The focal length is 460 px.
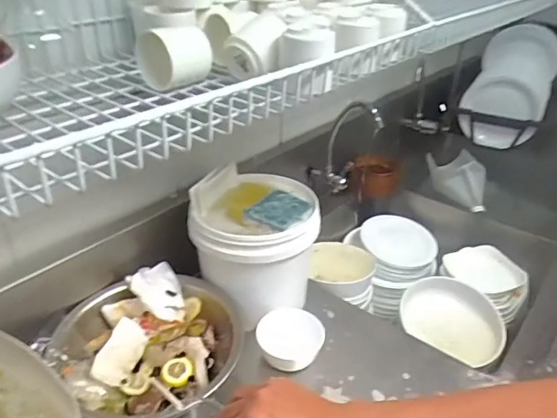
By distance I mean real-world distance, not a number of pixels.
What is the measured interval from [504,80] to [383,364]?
3.737 feet

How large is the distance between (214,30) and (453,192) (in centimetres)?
92.4

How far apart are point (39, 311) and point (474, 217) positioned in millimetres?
1070

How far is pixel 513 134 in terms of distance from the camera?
146.8 centimetres

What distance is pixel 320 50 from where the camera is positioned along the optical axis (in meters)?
0.533

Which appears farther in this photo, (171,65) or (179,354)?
(179,354)

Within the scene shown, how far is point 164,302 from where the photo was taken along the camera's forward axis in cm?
75.4

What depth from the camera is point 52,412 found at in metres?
0.525

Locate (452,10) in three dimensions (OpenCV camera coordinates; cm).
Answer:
(27.6, -31.4, 73.3)

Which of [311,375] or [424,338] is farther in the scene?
[424,338]

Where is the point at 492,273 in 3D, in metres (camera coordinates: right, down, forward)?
(0.500, 0.150, 1.078)

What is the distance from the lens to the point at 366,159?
1.229 metres

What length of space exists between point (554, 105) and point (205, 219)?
1514mm

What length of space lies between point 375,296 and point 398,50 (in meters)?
0.661

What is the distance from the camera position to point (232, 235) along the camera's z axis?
69.8 cm

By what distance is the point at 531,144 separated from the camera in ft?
4.696

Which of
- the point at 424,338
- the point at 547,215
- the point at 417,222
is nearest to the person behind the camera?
the point at 424,338

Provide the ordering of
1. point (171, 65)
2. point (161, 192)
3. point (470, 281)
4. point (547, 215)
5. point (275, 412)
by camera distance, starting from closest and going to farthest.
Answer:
1. point (275, 412)
2. point (171, 65)
3. point (161, 192)
4. point (470, 281)
5. point (547, 215)

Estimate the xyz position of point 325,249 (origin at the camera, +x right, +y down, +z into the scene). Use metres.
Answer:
(0.111, 0.095, 1.099)

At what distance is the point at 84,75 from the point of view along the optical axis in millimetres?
576

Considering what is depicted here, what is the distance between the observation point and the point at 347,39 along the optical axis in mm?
597

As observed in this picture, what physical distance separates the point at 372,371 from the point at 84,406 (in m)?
0.421

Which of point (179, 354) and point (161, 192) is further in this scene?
point (161, 192)
